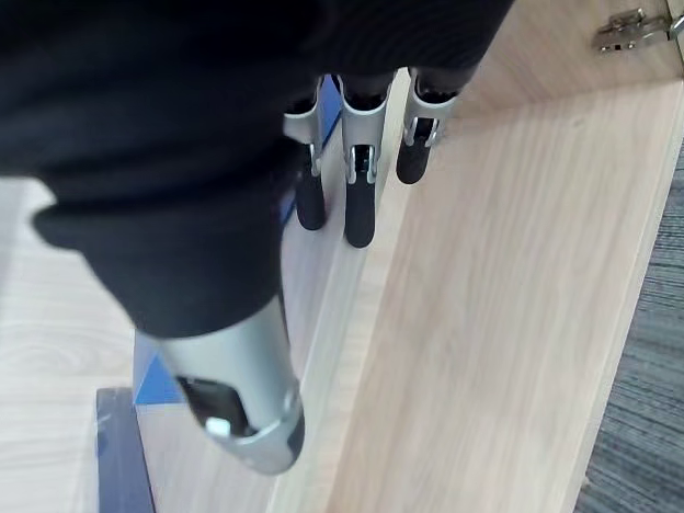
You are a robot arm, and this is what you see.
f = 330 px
[request] How far does point (135, 105) lie from the point of view of this shot? (Unit: cm) No need to be exact.
[reply] The camera sees point (135, 105) at a depth of 4cm.
[request] How far does point (477, 59) lie from the point of view of this shot? (Unit: cm) No need to be exact.
[reply] The camera sees point (477, 59) at a depth of 9cm.
[request] How far does point (296, 398) lie from the point of view of this shot? (Unit: cm) No need to be exact.
[reply] The camera sees point (296, 398) at a depth of 6cm.
